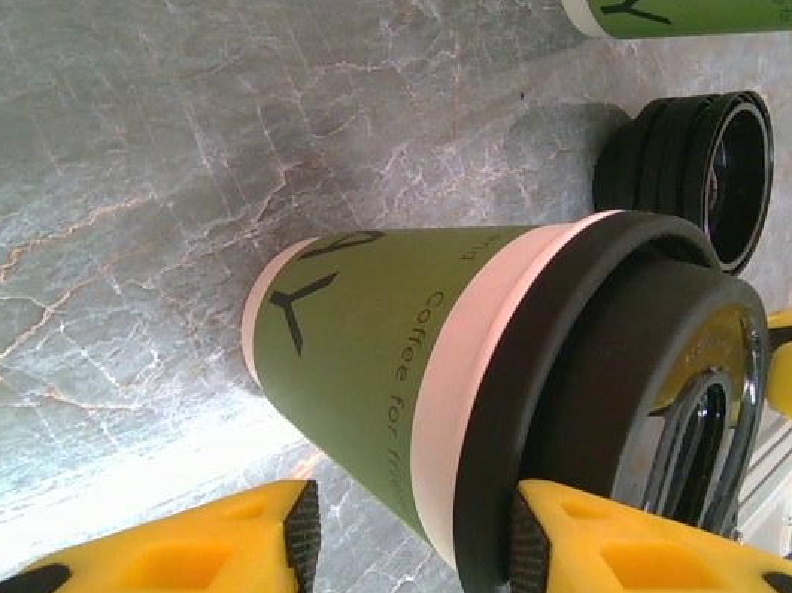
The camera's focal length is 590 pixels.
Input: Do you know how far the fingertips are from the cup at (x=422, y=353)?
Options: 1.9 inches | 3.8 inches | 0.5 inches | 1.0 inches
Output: 1.0 inches
